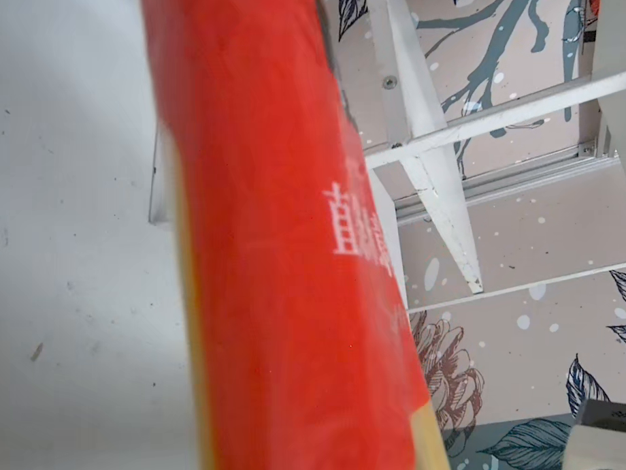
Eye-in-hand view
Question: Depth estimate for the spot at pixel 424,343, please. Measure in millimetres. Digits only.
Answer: 875

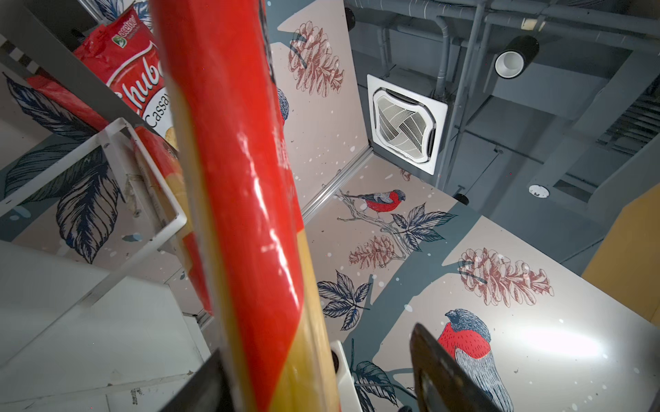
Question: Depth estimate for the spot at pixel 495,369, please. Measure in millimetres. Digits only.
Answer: 613

